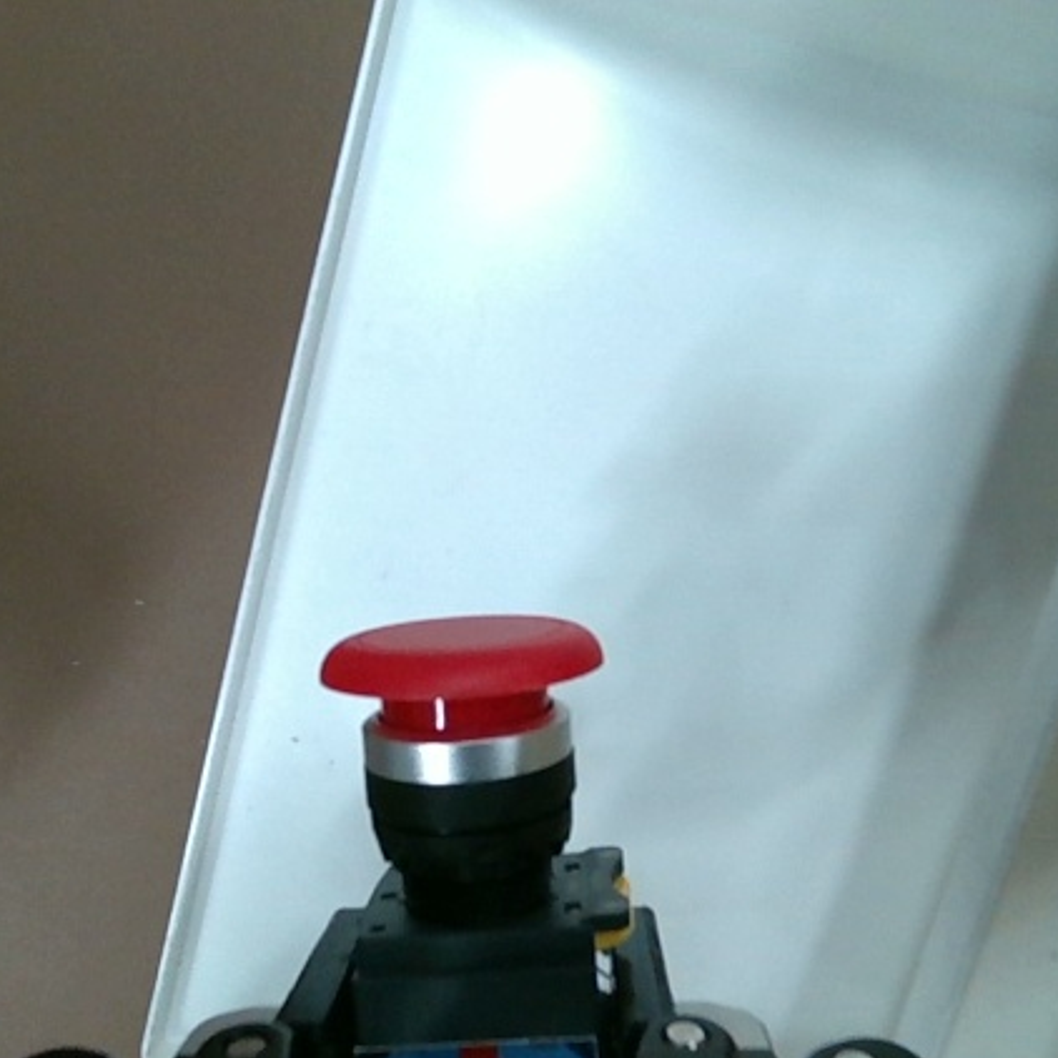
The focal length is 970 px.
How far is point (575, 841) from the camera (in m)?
0.23
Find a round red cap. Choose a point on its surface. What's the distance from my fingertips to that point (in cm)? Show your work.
Where the fingertips would meet: at (490, 956), depth: about 16.4 cm
Round red cap: at (462, 675), depth: about 12.9 cm
Ahead = object depth - fingertip depth = 12.9 - 16.4 = -3.5 cm
Right of the fingertips: about -0.1 cm
Down from the fingertips: about -5.0 cm
Distance = sqrt(ahead^2 + right^2 + down^2) = sqrt((-3.5)^2 + (-0.1)^2 + (-5.0)^2) = 6.1 cm
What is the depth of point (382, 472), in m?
0.21
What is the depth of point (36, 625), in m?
0.37
